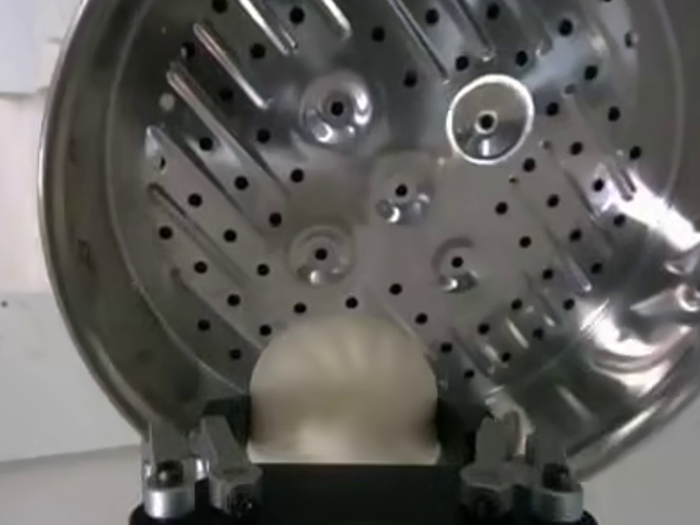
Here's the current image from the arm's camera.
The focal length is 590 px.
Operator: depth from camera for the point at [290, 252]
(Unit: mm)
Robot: 302 millimetres
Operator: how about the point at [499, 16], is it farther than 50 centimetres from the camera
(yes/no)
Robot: no
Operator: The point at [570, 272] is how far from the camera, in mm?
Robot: 325 millimetres
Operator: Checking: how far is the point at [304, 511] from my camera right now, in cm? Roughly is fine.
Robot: 14 centimetres
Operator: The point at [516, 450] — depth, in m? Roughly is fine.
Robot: 0.18 metres
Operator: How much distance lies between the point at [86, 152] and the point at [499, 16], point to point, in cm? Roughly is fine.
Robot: 19 centimetres
